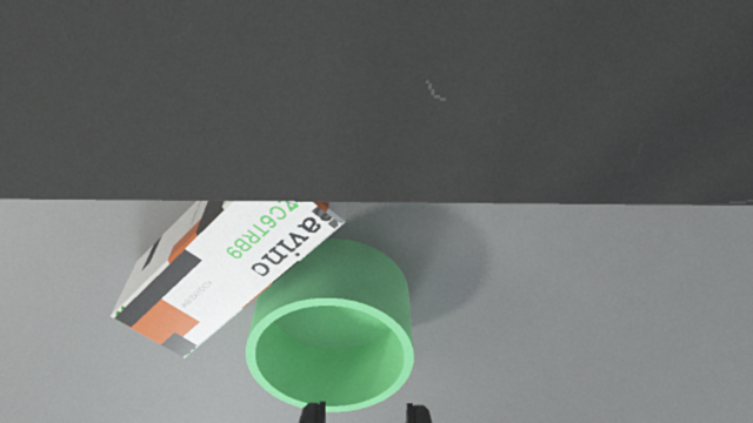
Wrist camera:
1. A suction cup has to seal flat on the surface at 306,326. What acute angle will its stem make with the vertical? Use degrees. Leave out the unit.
0
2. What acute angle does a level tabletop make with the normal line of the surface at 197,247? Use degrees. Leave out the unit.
89
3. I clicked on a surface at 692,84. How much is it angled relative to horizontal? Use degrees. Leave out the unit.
0
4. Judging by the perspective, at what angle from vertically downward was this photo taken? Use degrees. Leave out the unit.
35
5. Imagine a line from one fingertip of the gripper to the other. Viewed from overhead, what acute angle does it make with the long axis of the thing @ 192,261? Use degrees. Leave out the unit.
47
